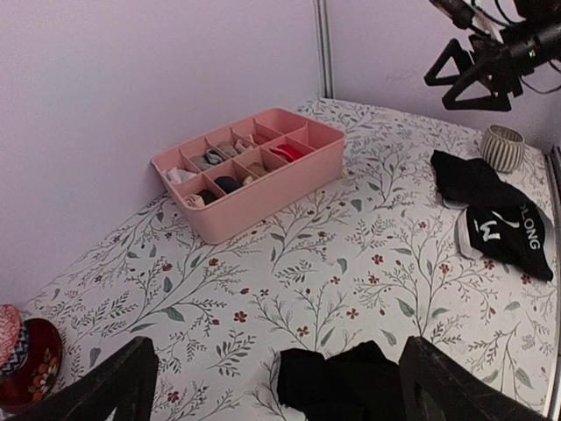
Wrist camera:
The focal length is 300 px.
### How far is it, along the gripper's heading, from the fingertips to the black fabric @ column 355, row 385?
About 3.0 inches.

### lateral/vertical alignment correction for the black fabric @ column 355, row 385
The move is 2.7 inches to the right and 6.2 inches down.

